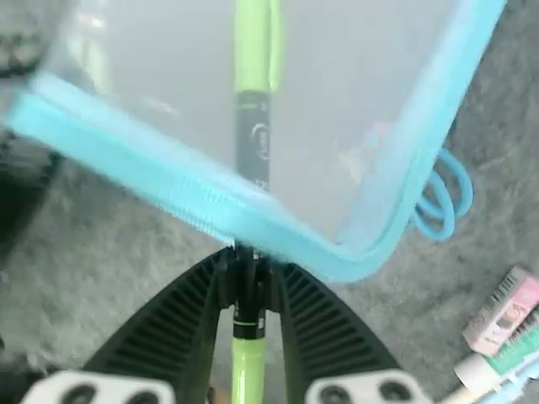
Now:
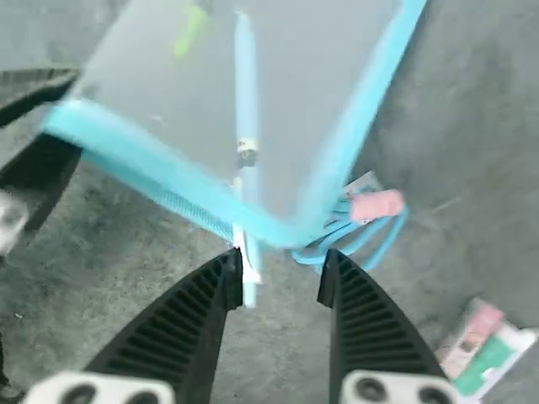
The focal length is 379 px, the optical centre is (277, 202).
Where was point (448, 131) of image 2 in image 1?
[509, 66]
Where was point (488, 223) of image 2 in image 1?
out of view
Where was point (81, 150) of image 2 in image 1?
moved
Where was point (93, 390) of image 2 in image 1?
on the gripper
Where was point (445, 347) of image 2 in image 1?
[478, 322]
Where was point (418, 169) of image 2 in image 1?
[467, 115]
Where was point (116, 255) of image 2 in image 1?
[104, 215]
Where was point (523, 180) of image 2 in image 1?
out of view
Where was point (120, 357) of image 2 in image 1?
on the gripper
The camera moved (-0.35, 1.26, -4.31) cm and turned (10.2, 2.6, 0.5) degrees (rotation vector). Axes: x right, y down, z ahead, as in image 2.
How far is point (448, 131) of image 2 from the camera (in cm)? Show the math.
Same point in image 1: (509, 66)
Lens distortion: small
With the camera's turn undone = (509, 66) rotated by (-10.2, -2.6, -0.5) degrees = (475, 139)
Disparity in x = 475 − 448 = 27 px
Pixels from centre = 475 − 277 = 198 px
Depth = (focal length × move right − pixels from centre × move ahead) ÷ disparity = (379 × (-0.35) − 198 × (-4.31)) ÷ 27 = (-132.65 − (-853.38)) ÷ 27 = 720.73 ÷ 27 = 26.7 cm
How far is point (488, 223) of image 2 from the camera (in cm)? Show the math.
Same point in image 1: out of view, so can't triangulate
Depth by eye ≈ 27.2 cm
